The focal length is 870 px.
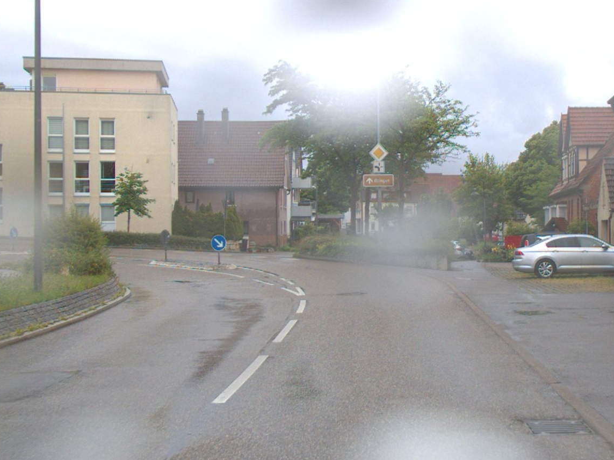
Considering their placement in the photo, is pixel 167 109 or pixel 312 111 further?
pixel 167 109

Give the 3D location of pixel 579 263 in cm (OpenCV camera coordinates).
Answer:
(934, 110, 2909)

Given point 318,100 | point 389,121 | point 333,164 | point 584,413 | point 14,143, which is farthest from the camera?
point 14,143

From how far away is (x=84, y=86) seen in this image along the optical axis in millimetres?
60655

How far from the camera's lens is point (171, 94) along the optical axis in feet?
197

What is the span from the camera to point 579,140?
171ft

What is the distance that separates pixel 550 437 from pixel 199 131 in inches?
2789

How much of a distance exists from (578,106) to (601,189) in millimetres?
13372

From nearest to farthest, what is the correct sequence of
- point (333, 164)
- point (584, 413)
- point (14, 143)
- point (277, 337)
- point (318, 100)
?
point (584, 413), point (277, 337), point (318, 100), point (333, 164), point (14, 143)

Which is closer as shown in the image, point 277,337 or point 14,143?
point 277,337

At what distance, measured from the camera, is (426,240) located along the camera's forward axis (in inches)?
1518

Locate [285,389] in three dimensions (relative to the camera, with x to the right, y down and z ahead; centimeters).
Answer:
(-21, 150, 859)

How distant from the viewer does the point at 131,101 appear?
196ft

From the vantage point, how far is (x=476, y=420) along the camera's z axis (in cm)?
703

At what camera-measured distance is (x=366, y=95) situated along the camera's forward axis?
39.4 m

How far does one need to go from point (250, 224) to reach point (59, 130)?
60.6 ft

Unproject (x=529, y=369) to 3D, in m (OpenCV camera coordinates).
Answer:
(2.47, 1.48, 9.48)

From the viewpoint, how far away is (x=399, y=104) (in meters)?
38.5

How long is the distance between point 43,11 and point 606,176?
3030 cm

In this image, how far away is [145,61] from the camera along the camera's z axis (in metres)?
60.6

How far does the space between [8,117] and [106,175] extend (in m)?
7.78

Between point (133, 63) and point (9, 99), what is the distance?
8.28 metres

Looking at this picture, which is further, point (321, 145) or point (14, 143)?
point (14, 143)
